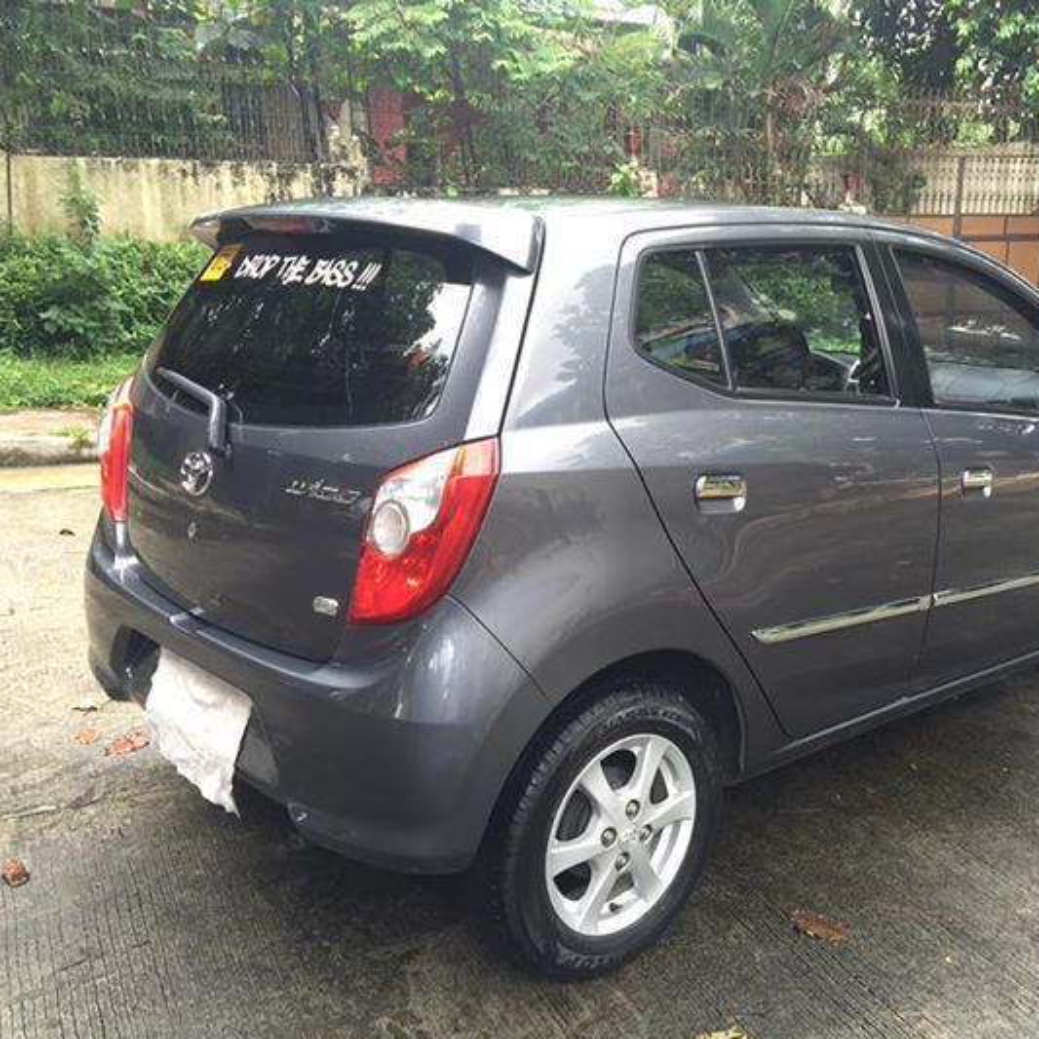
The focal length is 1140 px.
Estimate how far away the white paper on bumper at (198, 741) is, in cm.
248.8
